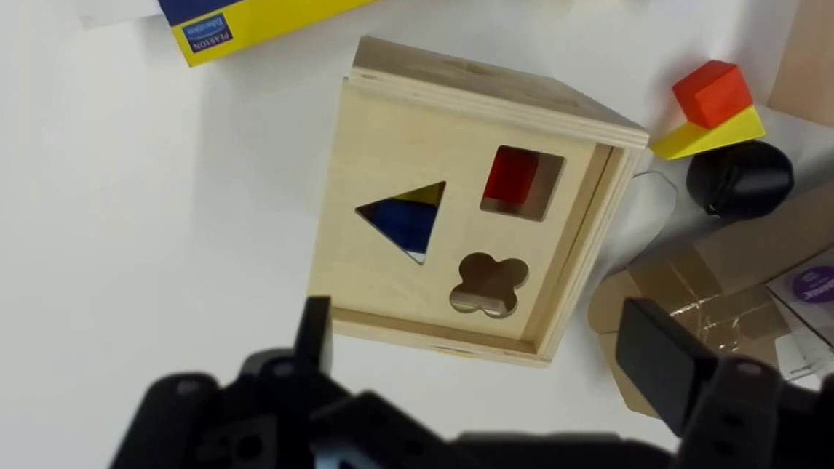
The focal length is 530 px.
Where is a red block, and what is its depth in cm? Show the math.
Pixel: (712, 94)
Edge pixels: (698, 69), (729, 118)
Apparent size = √((729 - 698)² + (118 - 69)²) = 58 px
Real size ≈ 3.9 cm
Depth = focal length · real size / apparent size = 530 · 3.9 / 58 = 35.6 cm
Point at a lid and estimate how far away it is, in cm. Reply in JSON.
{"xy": [459, 219], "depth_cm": 27.7}
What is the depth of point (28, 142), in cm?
38.8
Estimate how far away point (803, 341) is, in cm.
37.5
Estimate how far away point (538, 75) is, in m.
0.366
